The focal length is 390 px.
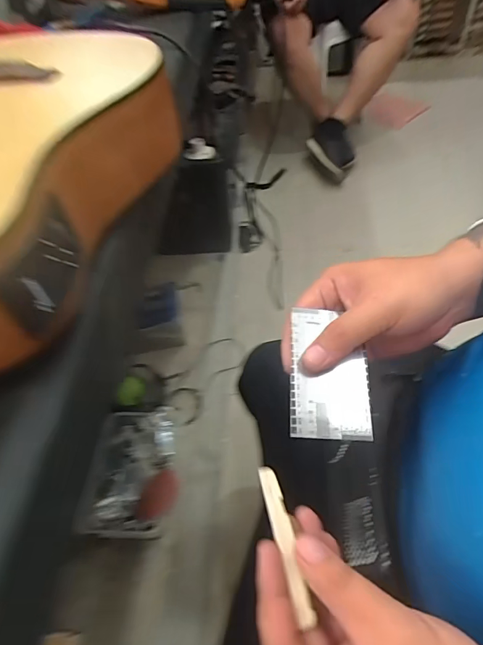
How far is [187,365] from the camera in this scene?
3.784 ft

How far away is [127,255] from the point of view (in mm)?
1478

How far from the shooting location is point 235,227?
1603 mm

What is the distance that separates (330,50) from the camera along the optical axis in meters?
1.729

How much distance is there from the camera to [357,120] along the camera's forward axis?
177.8cm

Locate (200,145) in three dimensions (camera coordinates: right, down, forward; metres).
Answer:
(-0.118, -0.525, 1.212)

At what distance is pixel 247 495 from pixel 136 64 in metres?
0.873

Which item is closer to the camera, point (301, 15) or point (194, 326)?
point (194, 326)

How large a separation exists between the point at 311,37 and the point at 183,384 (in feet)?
4.783

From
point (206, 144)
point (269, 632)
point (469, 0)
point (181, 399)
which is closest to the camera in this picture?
point (269, 632)

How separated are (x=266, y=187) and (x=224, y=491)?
4.267 feet

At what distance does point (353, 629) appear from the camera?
0.154 metres

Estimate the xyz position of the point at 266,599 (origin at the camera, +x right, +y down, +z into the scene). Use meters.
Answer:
(0.012, 0.129, 0.171)

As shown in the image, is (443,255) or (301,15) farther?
(301,15)

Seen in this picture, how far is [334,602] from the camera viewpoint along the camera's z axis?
0.538 feet

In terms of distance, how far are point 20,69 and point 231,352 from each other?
35.33 inches

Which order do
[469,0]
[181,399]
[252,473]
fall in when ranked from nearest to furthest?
1. [252,473]
2. [181,399]
3. [469,0]

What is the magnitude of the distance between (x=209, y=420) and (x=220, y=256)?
64.0 centimetres

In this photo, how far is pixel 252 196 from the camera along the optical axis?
1671 millimetres

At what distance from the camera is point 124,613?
78.6cm

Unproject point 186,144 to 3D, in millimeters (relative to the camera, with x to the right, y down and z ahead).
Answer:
(-158, -521, 1193)

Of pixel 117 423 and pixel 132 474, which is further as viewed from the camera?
pixel 117 423

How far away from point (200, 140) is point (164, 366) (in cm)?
69.1
